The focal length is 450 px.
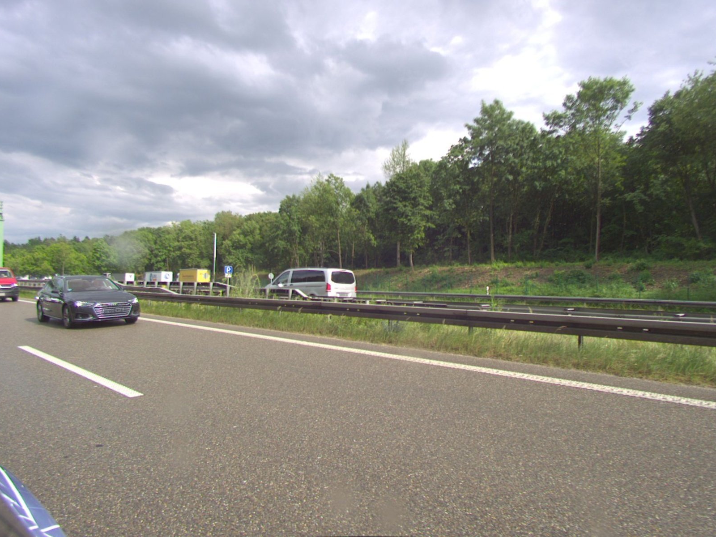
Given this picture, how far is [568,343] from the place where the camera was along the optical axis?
23.5 ft

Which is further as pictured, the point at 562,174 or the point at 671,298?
the point at 562,174

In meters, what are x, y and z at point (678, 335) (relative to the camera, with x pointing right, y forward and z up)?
(4.36, 5.98, -0.89)

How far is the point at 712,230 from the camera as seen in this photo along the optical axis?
127 ft

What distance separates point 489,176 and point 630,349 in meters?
48.4

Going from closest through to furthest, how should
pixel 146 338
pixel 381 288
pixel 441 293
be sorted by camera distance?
pixel 146 338 < pixel 381 288 < pixel 441 293

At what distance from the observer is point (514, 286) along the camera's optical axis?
3647 cm

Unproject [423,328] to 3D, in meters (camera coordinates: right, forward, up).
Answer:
(1.39, 9.33, -1.23)

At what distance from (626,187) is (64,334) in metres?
50.7

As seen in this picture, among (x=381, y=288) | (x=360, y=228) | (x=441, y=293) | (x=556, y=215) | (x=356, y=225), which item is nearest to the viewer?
(x=381, y=288)

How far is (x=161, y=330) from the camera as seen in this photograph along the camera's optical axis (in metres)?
12.0

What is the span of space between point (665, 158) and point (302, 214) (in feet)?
159

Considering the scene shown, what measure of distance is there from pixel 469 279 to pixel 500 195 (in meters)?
24.2

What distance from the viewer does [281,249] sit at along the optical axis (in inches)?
3137

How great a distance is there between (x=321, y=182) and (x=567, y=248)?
38951mm

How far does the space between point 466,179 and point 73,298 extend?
43.9 meters

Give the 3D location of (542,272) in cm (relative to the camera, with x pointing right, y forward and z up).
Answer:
(1549, 3702, -29)

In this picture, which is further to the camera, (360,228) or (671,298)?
(360,228)

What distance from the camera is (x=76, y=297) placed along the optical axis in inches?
517

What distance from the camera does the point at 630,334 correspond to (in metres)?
6.40

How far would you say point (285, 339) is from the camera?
35.8ft

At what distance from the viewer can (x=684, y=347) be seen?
22.6 ft

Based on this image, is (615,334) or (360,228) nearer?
(615,334)
